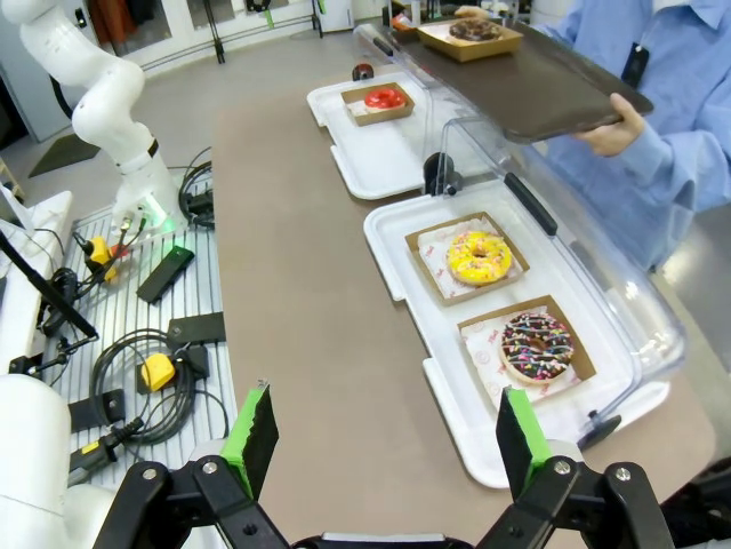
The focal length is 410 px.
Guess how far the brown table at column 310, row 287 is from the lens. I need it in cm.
~60.9 cm
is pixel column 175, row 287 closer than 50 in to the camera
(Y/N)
Y
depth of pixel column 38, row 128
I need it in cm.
~304.6 cm
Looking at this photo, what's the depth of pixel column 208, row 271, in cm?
~84.4 cm
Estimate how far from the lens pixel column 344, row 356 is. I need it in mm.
~538 mm
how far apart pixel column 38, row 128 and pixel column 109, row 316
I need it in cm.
~399.5 cm
